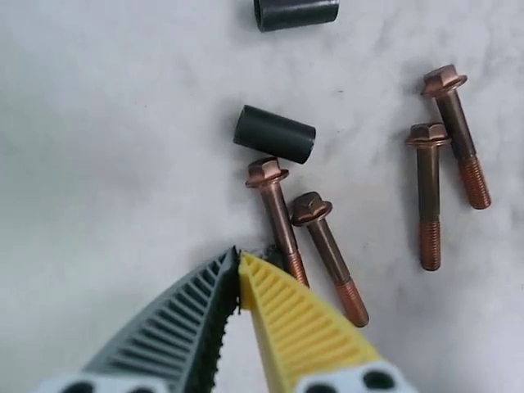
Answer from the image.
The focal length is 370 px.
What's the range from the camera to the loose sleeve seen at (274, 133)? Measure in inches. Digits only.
6.6
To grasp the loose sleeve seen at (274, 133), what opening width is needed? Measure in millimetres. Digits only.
18
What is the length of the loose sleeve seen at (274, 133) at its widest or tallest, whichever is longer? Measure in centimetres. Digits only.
3.6
